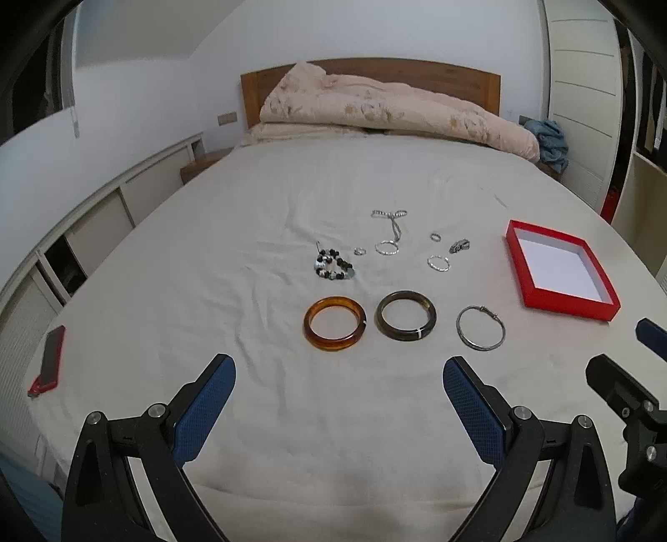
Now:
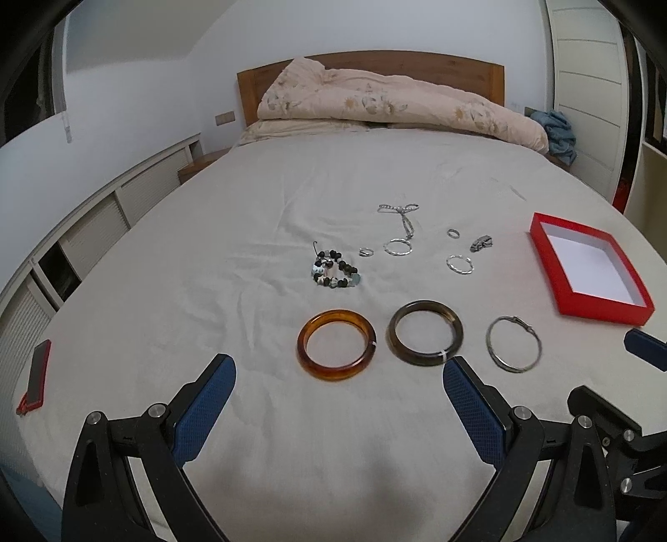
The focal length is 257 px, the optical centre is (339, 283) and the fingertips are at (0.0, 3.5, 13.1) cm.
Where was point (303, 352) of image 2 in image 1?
[308, 328]
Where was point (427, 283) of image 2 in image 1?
[410, 278]
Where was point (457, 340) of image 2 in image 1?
[431, 322]
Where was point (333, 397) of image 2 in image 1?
[332, 364]
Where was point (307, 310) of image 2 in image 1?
[310, 297]
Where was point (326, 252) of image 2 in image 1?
[326, 251]
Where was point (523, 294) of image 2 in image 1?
[493, 289]
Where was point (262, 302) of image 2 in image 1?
[272, 291]
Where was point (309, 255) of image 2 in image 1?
[311, 253]
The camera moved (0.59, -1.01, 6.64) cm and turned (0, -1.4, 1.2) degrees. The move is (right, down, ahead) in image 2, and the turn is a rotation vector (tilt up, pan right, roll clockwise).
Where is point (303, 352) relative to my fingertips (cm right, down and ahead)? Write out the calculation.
In image 1: (308, 328)
Lens distortion: small
With the camera's turn undone = (308, 328) rotated by (0, 1.4, -1.2) degrees = (315, 328)
Shift in y = 328 - 352 = -24 px
Pixels from centre = 328 - 283 = 45 px
Depth = (focal length * move down - pixels from centre * move ahead) / shift = (257 * (-1.01) - 45 * 6.64) / (-24) = (-259.57 - 298.8) / (-24) = -558.37 / (-24) = 23.3 cm
Right of the camera: about -3.4 cm
Down from the camera: about 6.4 cm
From the fingertips = (right, down, depth) - fingertips = (-3.4, 6.4, 23.3) - (0.0, 3.5, 13.1) = (-3.4, 2.9, 10.2) cm
If I closed now, would that point be between the fingertips? no
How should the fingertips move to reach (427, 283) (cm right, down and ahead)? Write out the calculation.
In image 1: (410, 278)
Lens distortion: too large to triangulate
Depth: about 29.6 cm
Right of the camera: about 10.6 cm
Down from the camera: about 0.0 cm
From the fingertips = (right, down, depth) - fingertips = (10.6, 0.0, 29.6) - (0.0, 3.5, 13.1) = (10.6, -3.5, 16.5) cm
If I closed now, would that point be between the fingertips? no
